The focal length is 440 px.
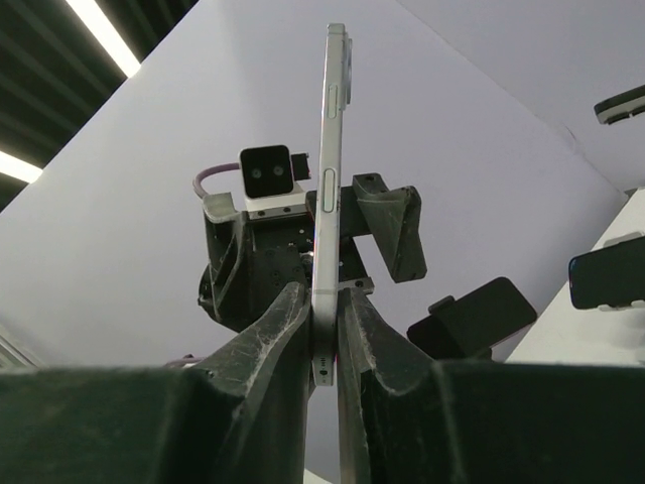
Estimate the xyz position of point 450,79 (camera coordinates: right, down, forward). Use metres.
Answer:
(0.270, -0.341, 0.902)

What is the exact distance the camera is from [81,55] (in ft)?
9.82

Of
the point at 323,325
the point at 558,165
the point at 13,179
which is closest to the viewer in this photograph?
the point at 323,325

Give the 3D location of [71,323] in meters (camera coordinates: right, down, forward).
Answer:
(-0.477, 0.154, 0.831)

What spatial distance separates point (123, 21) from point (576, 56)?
3.13 metres

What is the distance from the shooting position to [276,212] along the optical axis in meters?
0.34

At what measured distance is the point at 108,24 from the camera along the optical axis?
2805mm

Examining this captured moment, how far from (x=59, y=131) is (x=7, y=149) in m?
0.37

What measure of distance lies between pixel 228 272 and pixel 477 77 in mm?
831

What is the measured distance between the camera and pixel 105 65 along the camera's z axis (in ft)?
10.44

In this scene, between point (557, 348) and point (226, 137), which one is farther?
point (226, 137)

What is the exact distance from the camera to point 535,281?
0.89 metres

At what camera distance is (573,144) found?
0.90 meters

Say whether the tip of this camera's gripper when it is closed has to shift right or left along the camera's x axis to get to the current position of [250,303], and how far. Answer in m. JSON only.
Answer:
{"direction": "left", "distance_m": 0.045}

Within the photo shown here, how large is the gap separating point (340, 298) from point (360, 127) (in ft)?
2.62

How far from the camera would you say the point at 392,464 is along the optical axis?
55mm

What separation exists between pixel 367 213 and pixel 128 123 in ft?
2.38

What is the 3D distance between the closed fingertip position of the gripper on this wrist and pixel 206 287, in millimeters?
272

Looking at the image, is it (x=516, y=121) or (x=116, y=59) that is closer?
(x=516, y=121)

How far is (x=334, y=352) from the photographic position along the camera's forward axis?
0.416 feet

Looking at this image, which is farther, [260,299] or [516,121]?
[516,121]

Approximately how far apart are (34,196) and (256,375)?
0.95 m

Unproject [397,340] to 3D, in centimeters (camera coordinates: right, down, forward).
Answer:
(1.6, 2.1, 9.4)

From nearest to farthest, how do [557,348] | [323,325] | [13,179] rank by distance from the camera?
[323,325]
[557,348]
[13,179]

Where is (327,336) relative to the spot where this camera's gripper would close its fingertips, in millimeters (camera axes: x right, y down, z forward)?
(0, 10, -24)

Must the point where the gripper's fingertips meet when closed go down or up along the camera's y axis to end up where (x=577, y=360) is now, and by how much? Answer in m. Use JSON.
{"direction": "down", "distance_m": 0.161}

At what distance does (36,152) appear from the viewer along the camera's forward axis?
3195 mm
